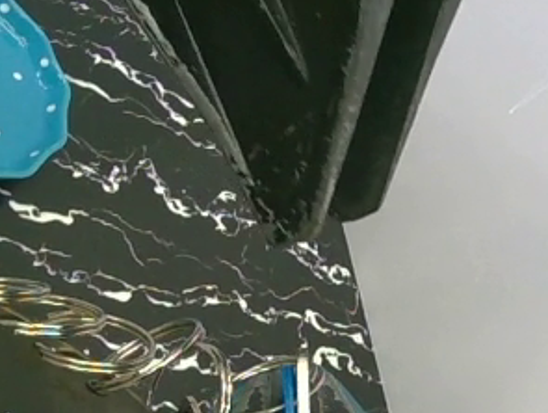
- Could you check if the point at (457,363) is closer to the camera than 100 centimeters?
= Yes
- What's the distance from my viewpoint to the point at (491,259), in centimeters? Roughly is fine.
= 73
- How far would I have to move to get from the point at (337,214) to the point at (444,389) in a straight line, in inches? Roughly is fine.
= 23
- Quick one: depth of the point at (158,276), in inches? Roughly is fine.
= 24
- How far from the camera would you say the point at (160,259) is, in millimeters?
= 620
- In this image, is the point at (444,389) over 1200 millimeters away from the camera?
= No
